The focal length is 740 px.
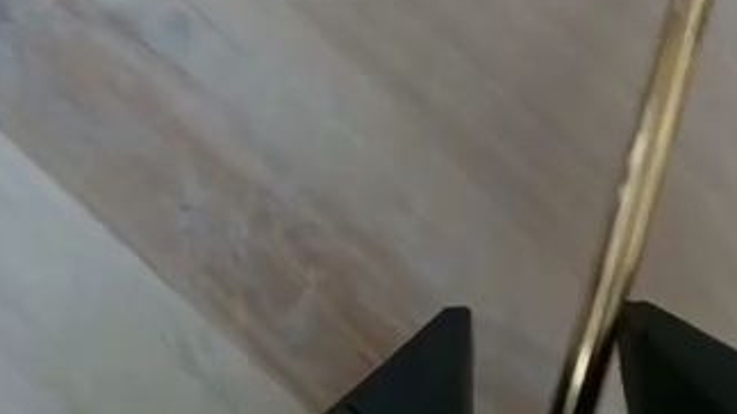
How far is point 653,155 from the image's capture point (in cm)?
12.8

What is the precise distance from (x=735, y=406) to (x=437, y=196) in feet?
0.22

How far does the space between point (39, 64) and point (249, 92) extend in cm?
3.3

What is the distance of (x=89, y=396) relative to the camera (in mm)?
125

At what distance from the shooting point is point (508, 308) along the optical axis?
0.13m

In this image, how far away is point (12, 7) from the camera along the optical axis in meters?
0.13

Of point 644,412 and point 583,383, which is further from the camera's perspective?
point 583,383

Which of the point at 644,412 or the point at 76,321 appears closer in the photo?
the point at 644,412

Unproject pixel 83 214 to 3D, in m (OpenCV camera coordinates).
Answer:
(-0.045, 0.001, 0.126)

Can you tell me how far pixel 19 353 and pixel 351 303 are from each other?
5.2cm

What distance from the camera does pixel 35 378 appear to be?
4.90 inches

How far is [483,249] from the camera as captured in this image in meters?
0.13

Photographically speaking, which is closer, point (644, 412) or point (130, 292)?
point (644, 412)

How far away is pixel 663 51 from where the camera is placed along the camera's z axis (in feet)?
0.42

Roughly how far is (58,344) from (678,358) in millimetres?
95

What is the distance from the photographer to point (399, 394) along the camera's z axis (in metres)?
0.07

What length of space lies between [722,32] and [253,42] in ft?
0.28

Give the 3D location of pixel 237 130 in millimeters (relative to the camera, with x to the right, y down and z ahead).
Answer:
(-21, -13, 127)

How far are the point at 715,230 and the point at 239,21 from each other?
92 millimetres

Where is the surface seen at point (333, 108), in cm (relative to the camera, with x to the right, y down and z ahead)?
(-0.5, -1.7, 12.7)

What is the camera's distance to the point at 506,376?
126 mm
